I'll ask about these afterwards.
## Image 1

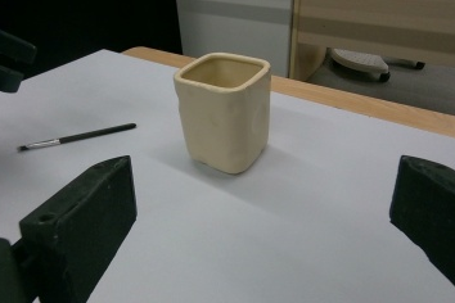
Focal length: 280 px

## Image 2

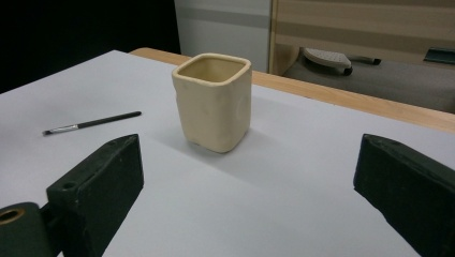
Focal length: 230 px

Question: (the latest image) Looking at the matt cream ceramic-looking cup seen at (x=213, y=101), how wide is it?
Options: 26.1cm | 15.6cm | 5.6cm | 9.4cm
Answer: 9.4cm

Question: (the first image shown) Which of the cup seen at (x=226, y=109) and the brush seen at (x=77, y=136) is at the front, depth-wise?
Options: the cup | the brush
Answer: the cup

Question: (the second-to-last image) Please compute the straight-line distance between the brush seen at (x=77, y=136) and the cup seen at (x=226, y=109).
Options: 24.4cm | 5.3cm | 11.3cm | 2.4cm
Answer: 24.4cm

